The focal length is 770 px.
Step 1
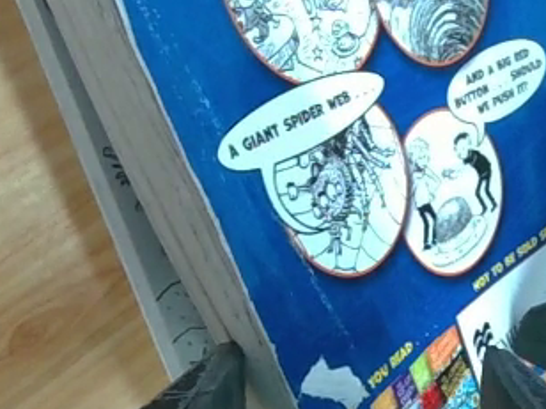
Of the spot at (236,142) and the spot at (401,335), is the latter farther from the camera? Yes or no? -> Yes.
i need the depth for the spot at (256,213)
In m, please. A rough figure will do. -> Approx. 0.14m.
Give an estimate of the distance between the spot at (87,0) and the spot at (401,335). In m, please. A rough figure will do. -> Approx. 0.09m.
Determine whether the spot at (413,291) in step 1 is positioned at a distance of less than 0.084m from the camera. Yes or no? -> No.
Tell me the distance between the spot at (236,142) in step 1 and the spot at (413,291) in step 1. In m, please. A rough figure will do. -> Approx. 0.05m.
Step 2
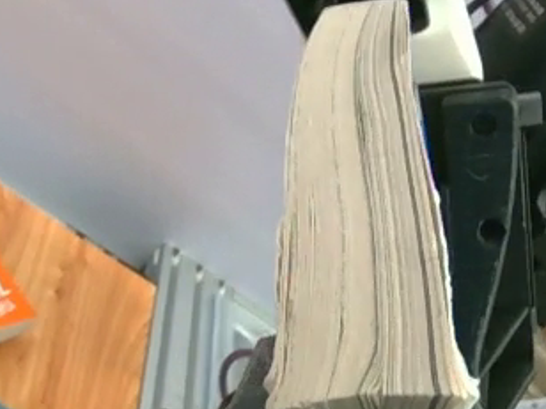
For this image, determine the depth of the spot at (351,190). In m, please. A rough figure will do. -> Approx. 0.11m.
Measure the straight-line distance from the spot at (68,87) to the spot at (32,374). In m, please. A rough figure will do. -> Approx. 0.25m.
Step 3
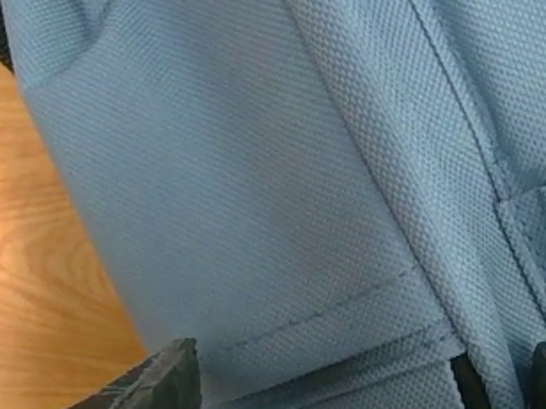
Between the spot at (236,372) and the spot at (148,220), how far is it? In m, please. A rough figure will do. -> Approx. 0.04m.
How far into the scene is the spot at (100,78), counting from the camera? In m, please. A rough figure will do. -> Approx. 0.17m.
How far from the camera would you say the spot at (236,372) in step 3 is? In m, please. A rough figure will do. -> Approx. 0.15m.
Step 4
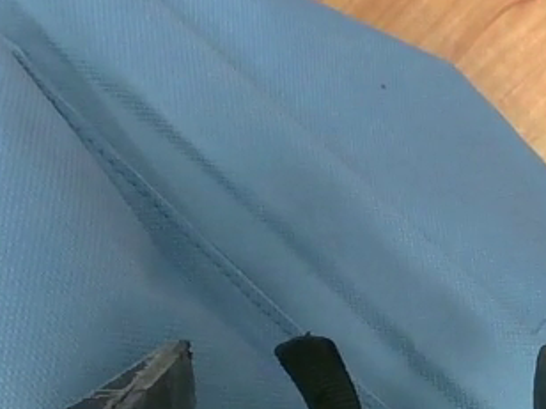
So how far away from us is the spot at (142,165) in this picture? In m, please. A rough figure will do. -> Approx. 0.18m.
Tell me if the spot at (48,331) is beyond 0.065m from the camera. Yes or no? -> Yes.
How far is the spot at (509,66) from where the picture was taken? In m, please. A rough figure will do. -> Approx. 0.25m.
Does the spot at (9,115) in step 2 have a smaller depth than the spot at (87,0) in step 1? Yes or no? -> No.
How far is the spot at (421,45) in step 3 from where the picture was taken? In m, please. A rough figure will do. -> Approx. 0.13m.
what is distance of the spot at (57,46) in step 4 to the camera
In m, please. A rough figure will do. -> Approx. 0.18m.
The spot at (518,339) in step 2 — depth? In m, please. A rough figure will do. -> Approx. 0.26m.
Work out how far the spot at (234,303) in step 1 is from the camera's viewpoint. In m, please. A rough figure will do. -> Approx. 0.14m.
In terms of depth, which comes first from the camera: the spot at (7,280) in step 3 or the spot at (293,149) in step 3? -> The spot at (293,149) in step 3.
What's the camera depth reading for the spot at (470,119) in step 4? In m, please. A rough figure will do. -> Approx. 0.20m.
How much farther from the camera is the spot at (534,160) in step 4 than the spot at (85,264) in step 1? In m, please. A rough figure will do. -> 0.04m.
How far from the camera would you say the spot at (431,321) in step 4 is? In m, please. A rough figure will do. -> Approx. 0.17m.
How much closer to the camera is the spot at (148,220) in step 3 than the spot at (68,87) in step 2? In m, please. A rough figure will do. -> 0.52m.
